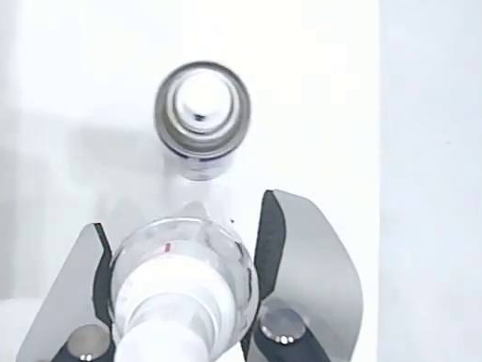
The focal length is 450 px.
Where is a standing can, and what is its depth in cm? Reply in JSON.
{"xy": [201, 113], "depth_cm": 17.9}
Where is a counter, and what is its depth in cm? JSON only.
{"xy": [34, 24], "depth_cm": 29.0}
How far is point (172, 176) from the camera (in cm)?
28.5
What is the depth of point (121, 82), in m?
0.288
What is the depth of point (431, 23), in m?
0.859
